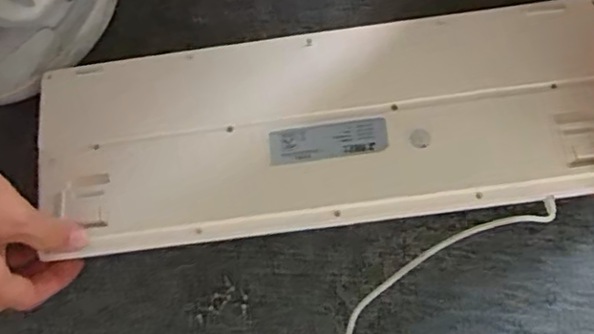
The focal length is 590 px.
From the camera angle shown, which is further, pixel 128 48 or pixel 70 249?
pixel 128 48

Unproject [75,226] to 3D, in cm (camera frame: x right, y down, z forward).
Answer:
(-14.6, 3.9, 40.3)

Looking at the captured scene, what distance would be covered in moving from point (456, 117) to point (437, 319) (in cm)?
14.0

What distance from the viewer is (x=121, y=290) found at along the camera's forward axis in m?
0.428

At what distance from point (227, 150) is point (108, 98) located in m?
0.101

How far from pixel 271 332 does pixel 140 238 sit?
11.0 cm

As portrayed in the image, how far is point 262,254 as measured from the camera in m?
0.423

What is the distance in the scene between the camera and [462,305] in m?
0.406

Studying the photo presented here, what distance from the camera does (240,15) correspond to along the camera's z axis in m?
0.461

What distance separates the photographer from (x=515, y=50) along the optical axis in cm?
41.6

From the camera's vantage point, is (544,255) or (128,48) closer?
(544,255)

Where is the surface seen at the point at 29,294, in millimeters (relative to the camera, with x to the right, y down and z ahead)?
(-169, 80, 391)

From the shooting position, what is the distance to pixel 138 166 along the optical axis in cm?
41.2

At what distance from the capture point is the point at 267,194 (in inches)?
15.59

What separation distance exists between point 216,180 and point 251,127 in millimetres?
44

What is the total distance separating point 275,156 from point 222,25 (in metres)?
0.128

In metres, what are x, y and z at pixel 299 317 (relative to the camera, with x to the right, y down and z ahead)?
(0.002, 0.104, 0.415)

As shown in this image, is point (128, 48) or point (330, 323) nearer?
point (330, 323)

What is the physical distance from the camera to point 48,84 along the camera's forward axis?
44.0 centimetres

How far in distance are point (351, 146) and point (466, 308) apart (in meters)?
0.139

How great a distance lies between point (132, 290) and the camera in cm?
42.8
